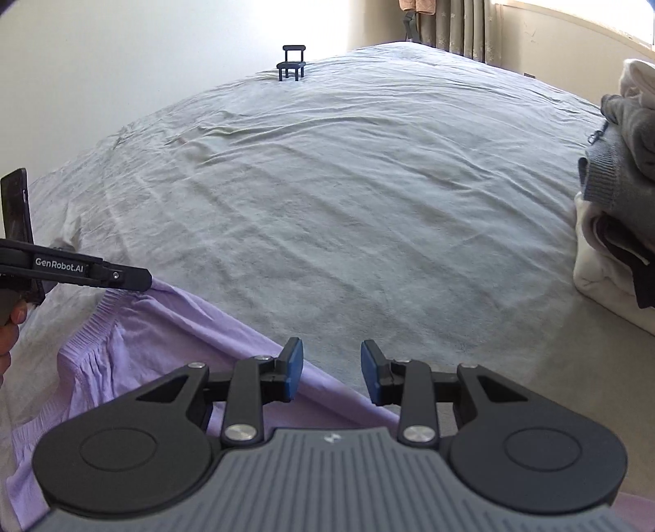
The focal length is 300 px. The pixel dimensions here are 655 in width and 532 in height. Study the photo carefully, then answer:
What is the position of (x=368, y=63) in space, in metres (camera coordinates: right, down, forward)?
(0.130, -0.704, 0.848)

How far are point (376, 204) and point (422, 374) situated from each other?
8.64 inches

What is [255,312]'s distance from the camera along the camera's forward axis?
0.208m

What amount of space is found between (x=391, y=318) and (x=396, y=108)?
17.05 inches

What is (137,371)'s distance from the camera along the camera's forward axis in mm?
177

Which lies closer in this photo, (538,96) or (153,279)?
(153,279)

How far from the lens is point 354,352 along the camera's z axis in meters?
0.181

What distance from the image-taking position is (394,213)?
0.268 m

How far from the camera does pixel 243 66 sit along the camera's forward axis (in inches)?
52.89

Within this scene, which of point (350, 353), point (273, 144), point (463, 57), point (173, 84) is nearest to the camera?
point (350, 353)

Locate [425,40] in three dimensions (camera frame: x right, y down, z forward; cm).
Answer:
(73.3, -176.7, 174.6)

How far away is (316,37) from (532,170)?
5.952 feet

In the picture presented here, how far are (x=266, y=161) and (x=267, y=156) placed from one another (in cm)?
1.7

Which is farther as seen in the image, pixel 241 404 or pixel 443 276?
pixel 443 276

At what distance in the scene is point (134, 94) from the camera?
3.537 feet

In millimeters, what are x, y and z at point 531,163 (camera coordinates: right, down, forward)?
(274, -148, 330)

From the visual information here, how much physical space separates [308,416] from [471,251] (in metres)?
0.177

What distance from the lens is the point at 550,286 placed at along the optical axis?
196 mm

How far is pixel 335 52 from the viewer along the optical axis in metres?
1.640

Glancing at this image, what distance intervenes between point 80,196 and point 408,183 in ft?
1.811

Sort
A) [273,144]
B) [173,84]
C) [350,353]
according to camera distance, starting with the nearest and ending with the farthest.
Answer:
[350,353], [273,144], [173,84]

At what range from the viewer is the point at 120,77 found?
0.970 m

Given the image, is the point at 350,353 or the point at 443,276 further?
the point at 443,276
